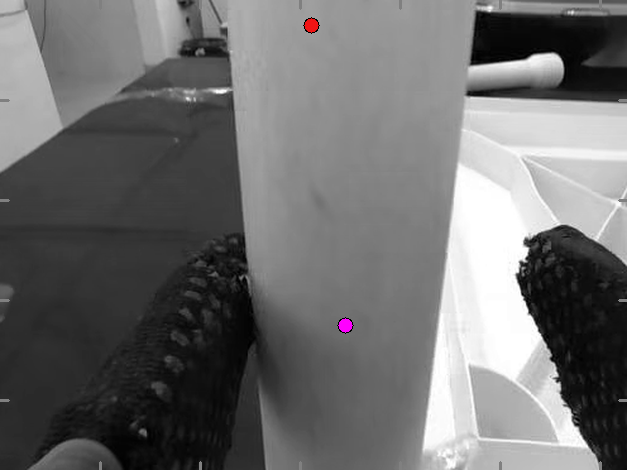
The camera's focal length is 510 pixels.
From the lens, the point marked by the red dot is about 6.0 centimetres away.
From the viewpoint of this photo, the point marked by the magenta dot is 7.8 centimetres away.
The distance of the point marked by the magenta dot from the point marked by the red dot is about 4.3 centimetres.
